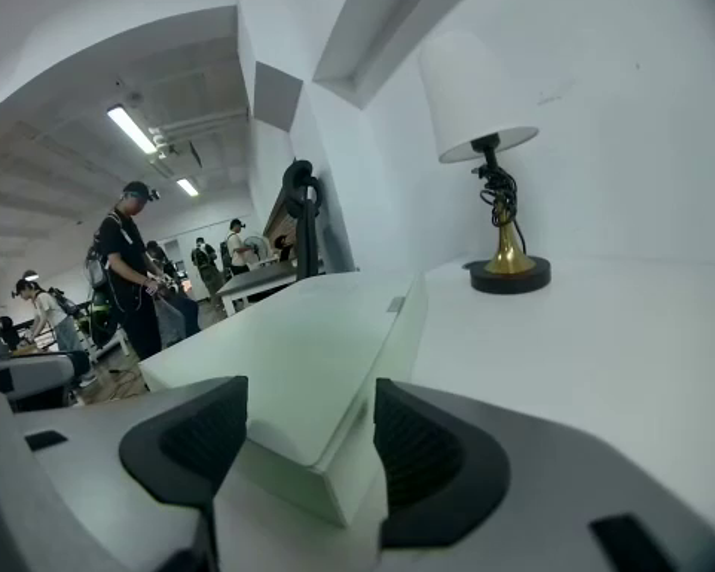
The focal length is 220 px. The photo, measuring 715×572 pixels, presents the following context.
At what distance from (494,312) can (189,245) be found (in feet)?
17.663

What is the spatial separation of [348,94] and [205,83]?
252.7cm

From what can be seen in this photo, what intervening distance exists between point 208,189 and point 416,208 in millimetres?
5055

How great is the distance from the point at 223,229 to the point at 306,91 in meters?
4.505

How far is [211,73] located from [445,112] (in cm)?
299.5

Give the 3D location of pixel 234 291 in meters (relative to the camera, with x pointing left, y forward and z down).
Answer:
(0.729, 1.203, 0.043)

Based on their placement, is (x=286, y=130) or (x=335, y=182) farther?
(x=286, y=130)

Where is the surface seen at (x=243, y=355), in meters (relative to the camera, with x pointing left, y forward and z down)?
(0.075, 0.134, 0.048)

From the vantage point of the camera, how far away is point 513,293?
0.307m

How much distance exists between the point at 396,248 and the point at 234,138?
3919 millimetres

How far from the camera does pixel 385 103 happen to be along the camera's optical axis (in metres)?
0.610

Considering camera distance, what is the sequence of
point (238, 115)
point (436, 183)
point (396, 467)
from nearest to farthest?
point (396, 467) → point (436, 183) → point (238, 115)

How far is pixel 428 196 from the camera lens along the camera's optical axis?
2.095ft

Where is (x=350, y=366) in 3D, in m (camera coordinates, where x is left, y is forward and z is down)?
(0.003, 0.120, 0.044)

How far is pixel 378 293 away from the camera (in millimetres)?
206

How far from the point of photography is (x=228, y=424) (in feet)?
0.234

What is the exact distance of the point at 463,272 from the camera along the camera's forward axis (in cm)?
46.1

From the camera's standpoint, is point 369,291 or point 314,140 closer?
point 369,291

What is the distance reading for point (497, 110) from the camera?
224 millimetres

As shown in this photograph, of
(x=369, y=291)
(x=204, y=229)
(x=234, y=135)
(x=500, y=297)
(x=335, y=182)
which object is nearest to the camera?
(x=369, y=291)

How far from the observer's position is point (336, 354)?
0.423ft

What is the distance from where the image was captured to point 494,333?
0.239 meters

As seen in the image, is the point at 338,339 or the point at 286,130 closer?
the point at 338,339
